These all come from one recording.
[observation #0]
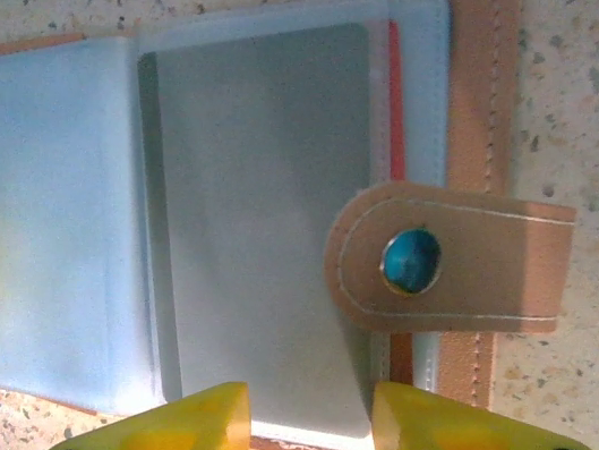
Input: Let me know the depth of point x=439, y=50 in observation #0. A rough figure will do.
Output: 9cm.
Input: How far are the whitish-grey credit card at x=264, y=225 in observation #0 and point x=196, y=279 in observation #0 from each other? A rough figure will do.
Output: 2cm.
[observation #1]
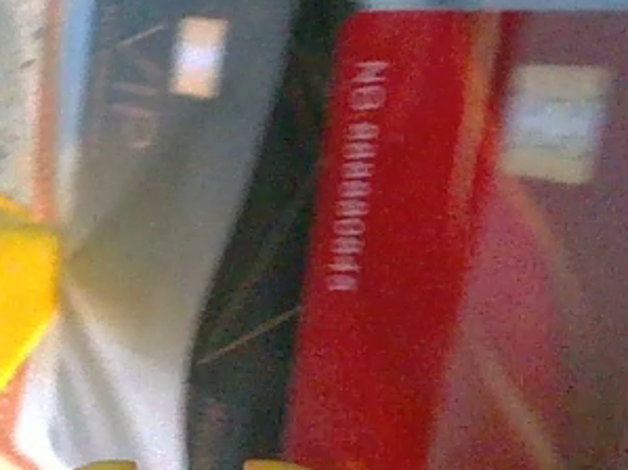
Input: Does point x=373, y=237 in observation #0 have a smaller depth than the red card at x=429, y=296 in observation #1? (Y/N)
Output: Y.
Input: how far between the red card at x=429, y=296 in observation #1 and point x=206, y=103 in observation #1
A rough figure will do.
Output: 4cm.
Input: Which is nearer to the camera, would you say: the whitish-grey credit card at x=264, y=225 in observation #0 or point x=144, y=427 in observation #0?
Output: Point x=144, y=427 in observation #0.
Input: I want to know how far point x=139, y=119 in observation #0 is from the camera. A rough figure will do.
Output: 11cm.
